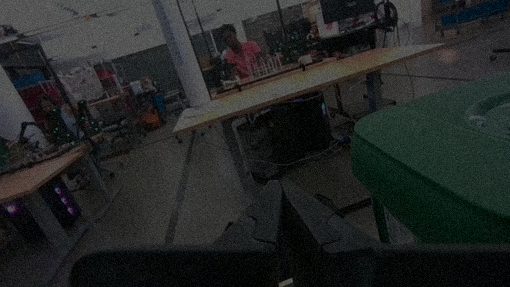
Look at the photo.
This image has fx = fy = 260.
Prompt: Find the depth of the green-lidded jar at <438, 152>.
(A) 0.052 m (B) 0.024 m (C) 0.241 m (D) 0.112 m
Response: (D)

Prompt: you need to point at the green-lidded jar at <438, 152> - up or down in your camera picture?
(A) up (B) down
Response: (A)

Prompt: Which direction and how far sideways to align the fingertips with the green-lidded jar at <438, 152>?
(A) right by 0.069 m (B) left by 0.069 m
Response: (A)

